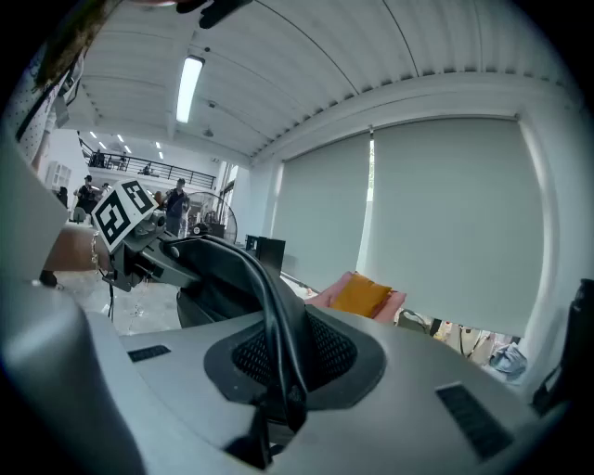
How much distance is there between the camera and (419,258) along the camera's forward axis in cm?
102.5

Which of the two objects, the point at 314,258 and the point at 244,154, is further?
the point at 244,154

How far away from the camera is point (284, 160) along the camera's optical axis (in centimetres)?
270.7

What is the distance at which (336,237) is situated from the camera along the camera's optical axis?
5.593 ft

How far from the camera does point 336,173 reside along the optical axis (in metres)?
1.789

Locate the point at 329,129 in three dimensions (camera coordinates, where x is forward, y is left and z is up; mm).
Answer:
(1736, -457, 1552)

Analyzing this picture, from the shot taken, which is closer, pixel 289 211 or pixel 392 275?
pixel 392 275

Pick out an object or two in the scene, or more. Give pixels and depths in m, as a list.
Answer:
- cushion (359, 296): 0.957 m

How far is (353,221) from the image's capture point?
155.8 cm

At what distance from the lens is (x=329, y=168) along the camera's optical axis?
74.27 inches

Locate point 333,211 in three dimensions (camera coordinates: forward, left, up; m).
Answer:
(1.775, -0.468, 0.317)

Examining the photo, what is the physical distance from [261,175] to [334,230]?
221.2cm

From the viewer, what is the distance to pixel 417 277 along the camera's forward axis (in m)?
1.012

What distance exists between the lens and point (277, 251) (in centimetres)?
187.2

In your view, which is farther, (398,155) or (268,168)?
(268,168)

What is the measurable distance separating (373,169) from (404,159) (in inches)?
14.11

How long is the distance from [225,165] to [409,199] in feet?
28.187

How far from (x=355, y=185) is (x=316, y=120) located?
121.1cm
